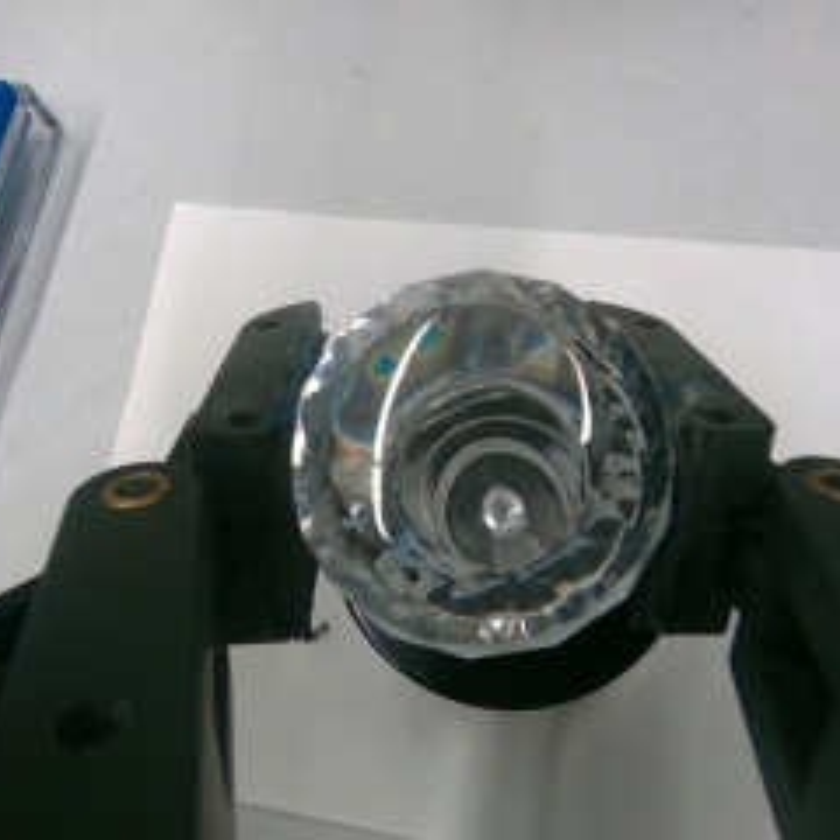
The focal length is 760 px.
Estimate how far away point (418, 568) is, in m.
0.081
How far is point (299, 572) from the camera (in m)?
0.086
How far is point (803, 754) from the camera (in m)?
0.070
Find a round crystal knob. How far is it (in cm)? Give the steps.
Pixel: (481, 432)
Opposite edges: (483, 274), (483, 652)
Span in pixels = 652 - 274 = 378 px
Actual span ≈ 4.3 cm
Depth = focal length × actual span / span in pixels = 760 × 4.3 / 378 = 8.6 cm
